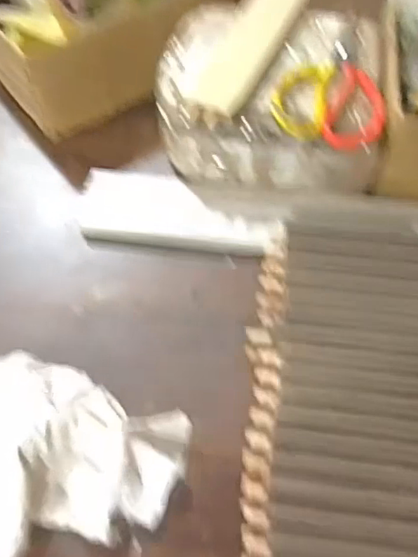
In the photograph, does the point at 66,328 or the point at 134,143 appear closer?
the point at 66,328

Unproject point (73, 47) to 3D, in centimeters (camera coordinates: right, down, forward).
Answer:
(-14.9, -25.2, 58.6)

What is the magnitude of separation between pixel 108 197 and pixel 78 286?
0.355ft

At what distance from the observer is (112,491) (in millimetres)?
455

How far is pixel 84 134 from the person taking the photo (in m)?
0.661

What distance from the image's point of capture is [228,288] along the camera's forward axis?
555 mm

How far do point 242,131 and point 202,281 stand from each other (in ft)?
0.510

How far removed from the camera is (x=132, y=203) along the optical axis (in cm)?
60.5

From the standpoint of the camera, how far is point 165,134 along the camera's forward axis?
23.51 inches

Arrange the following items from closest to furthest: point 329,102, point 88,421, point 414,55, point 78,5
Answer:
point 88,421 → point 329,102 → point 414,55 → point 78,5

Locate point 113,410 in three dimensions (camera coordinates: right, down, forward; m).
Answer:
(-0.078, 0.108, 0.470)

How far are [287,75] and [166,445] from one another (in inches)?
14.89

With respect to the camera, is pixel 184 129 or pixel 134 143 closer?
pixel 184 129

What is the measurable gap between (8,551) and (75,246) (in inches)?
11.05

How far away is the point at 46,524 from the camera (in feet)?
1.509

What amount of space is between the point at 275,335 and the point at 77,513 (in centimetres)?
21.5

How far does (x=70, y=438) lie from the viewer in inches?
18.30

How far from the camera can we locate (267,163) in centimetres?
56.5

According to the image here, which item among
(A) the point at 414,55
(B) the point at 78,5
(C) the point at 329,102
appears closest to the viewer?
(C) the point at 329,102

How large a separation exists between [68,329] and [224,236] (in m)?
0.181

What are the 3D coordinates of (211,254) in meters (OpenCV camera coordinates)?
(0.002, -0.025, 0.570)

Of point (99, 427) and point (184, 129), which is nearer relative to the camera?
point (99, 427)

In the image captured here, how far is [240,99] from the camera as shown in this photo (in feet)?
1.757
